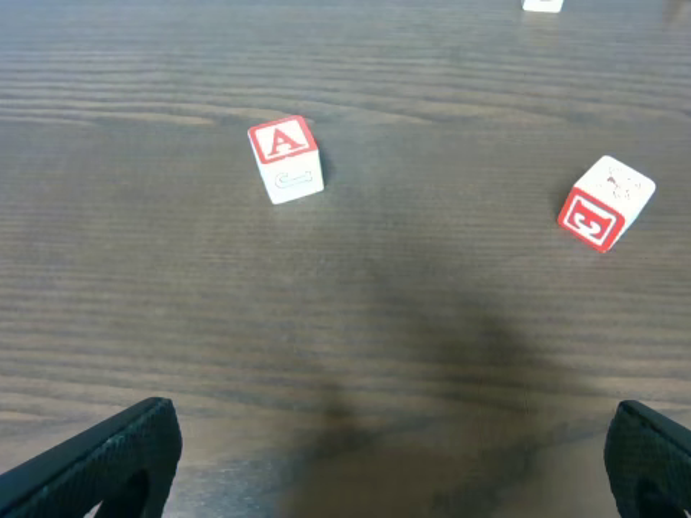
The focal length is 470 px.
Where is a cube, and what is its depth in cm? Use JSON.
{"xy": [611, 193], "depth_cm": 22.1}
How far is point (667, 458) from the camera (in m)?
0.075
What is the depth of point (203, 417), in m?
0.190
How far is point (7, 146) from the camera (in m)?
0.277
